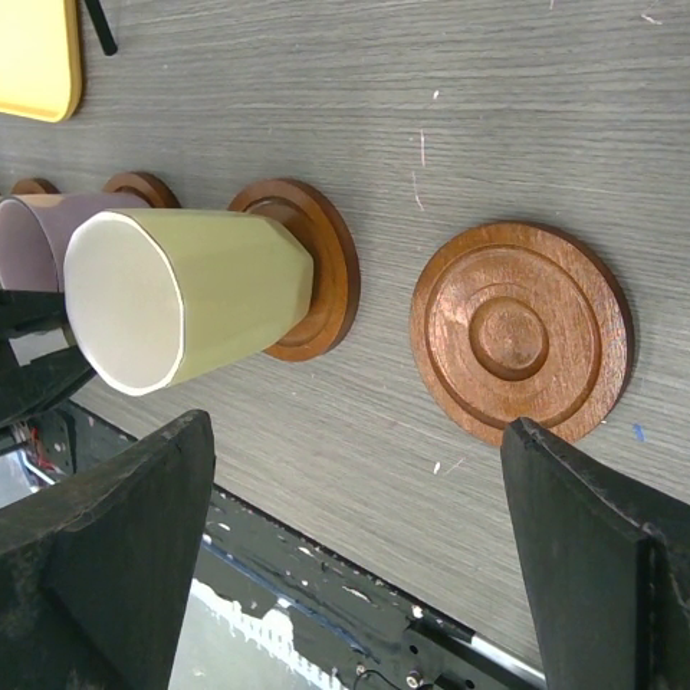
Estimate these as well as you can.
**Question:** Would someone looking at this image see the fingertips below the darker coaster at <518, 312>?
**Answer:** yes

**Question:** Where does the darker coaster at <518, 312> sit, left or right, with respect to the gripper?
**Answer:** right

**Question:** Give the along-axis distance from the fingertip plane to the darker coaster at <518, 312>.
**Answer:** roughly 0.115 m

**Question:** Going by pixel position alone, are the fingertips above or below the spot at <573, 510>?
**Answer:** above

